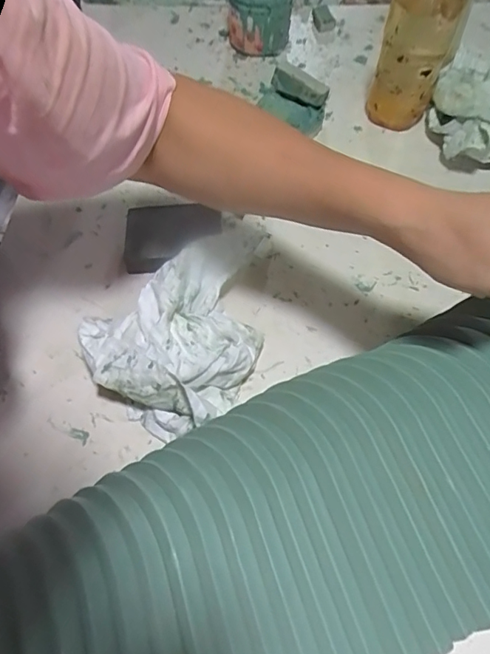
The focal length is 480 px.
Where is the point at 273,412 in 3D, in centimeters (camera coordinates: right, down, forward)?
(1.8, 5.6, 31.5)

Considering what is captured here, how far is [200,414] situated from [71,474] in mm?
132

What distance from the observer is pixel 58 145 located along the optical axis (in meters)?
0.281

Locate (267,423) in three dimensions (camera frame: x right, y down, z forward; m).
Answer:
(0.015, 0.062, 0.309)

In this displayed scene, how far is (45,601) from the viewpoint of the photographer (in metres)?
0.266

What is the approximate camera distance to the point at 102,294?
488 millimetres

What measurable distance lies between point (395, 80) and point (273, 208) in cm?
30.7

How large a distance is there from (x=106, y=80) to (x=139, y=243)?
210 millimetres

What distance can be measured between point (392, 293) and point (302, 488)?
0.259 m

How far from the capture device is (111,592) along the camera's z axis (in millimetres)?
265

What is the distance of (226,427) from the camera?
1.035 feet

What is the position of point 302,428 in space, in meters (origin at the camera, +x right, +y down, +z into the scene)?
(0.036, 0.064, 0.302)

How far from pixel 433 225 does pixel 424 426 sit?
0.391 feet

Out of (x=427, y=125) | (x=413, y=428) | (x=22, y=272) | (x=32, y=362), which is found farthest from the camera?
(x=427, y=125)

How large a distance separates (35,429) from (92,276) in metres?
0.165

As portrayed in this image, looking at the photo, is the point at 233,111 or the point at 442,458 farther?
the point at 233,111

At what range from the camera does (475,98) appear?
49.3 centimetres

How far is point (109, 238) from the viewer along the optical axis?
52.6 centimetres

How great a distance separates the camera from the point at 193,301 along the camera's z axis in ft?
1.461

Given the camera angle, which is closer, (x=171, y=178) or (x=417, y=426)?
(x=417, y=426)

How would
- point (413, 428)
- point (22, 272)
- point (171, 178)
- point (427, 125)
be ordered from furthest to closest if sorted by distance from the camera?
point (427, 125) > point (22, 272) > point (171, 178) > point (413, 428)

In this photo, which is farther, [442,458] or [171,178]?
[171,178]

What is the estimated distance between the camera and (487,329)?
0.332 metres
